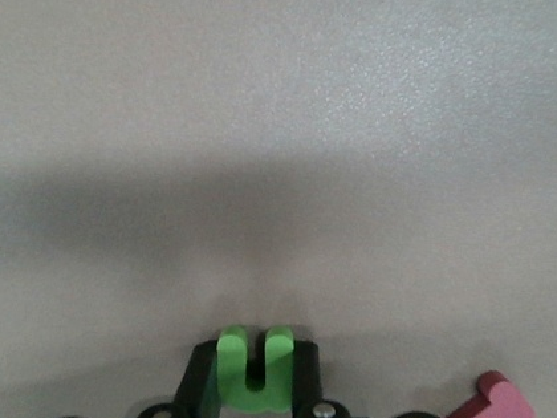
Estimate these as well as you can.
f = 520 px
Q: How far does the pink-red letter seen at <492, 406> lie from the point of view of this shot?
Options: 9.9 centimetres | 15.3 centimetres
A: 15.3 centimetres
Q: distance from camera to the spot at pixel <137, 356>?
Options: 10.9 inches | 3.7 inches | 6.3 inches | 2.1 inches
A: 6.3 inches
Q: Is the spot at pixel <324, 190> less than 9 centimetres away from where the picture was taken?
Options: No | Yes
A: No
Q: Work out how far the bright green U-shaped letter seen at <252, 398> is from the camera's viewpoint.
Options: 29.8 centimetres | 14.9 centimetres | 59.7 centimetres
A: 14.9 centimetres
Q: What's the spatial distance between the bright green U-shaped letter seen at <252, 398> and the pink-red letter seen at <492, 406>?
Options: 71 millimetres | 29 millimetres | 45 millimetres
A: 71 millimetres
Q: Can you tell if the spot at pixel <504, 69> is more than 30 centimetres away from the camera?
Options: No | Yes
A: No
